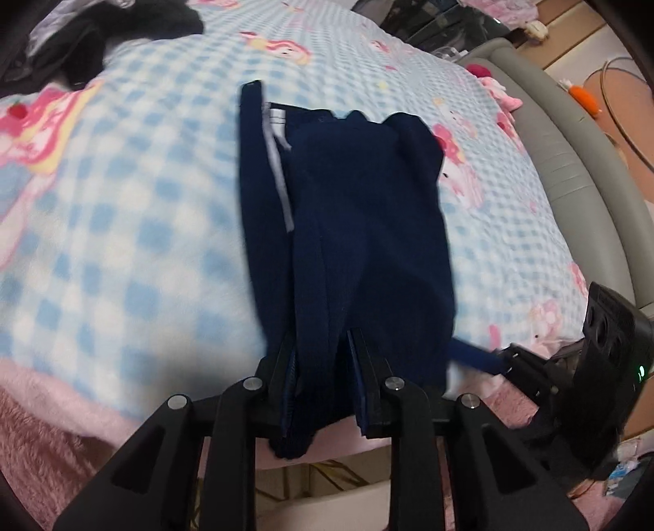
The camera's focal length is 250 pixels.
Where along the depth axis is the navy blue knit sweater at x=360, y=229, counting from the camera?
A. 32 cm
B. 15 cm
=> B.
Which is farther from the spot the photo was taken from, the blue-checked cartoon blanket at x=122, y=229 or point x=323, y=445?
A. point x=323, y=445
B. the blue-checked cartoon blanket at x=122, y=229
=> A.
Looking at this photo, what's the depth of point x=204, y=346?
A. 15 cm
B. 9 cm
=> B.
